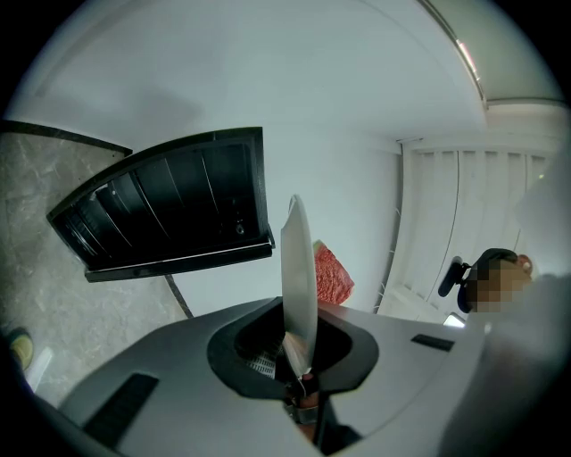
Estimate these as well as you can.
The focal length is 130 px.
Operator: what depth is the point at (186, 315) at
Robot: 1136 mm.
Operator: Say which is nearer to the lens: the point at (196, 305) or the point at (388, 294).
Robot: The point at (196, 305).
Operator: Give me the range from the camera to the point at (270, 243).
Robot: 456 mm.
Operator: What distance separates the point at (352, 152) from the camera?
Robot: 1064 mm.
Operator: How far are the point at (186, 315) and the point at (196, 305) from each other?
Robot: 252 mm.
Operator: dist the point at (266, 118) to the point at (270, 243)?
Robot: 911 mm.
